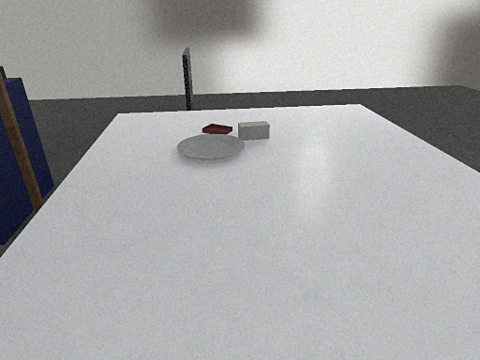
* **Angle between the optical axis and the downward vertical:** 63°
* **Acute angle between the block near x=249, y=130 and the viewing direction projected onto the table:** 80°
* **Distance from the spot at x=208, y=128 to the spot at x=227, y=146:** 20.5 centimetres
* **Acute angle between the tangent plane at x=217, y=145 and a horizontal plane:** 1°
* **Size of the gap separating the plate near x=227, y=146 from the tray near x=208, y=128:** 2.3 centimetres
